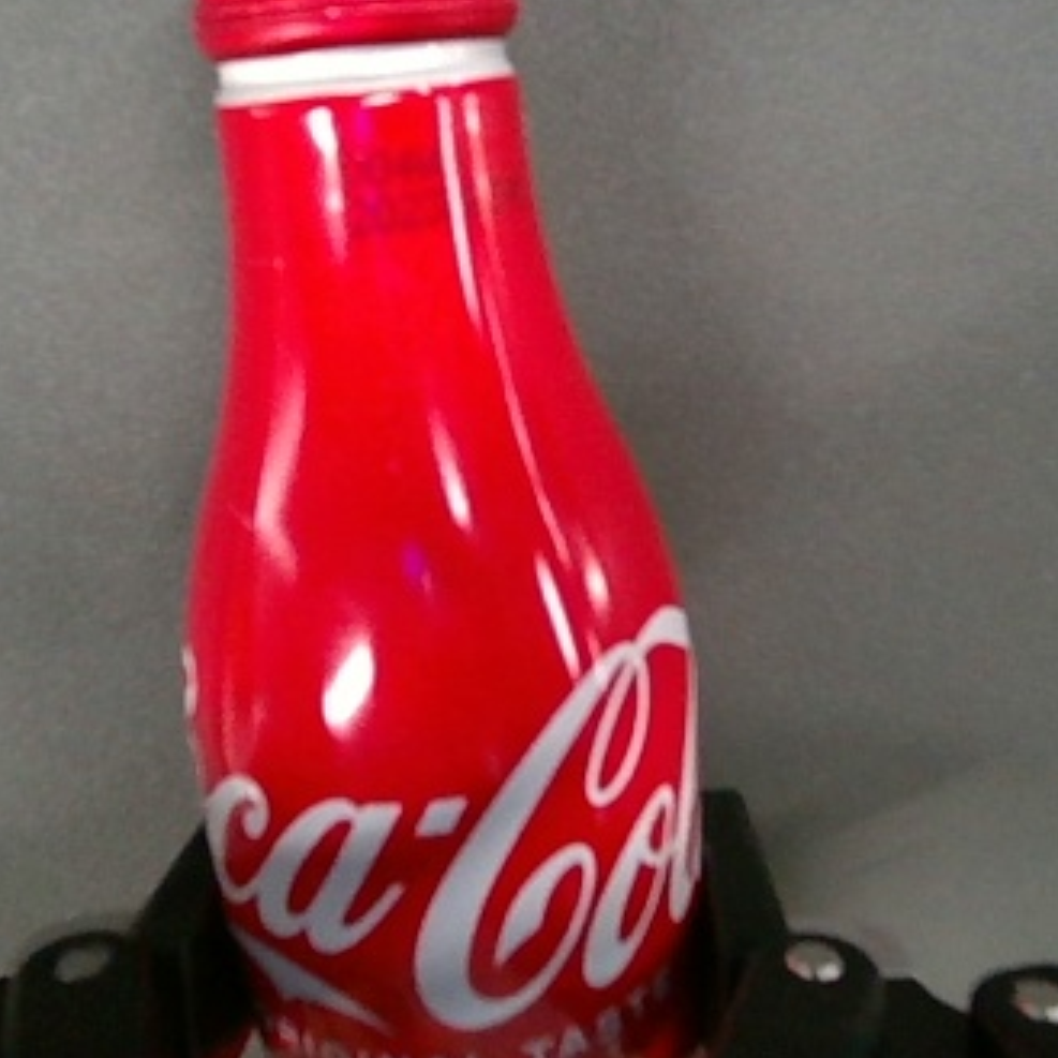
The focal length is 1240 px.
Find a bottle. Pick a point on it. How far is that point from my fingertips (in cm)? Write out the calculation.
Where the fingertips would meet: pixel (467, 849), depth: about 15.5 cm
Bottle: pixel (442, 670), depth: about 10.4 cm
Forward = object depth - fingertip depth = 10.4 - 15.5 = -5.1 cm
Right of the fingertips: about 0.1 cm
Down from the fingertips: about -3.3 cm
Straight-line distance = sqrt(forward^2 + right^2 + down^2) = sqrt((-5.1)^2 + 0.1^2 + (-3.3)^2) = 6.1 cm
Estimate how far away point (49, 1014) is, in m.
0.099
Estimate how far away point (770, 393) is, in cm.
14.9
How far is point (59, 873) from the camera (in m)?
0.159
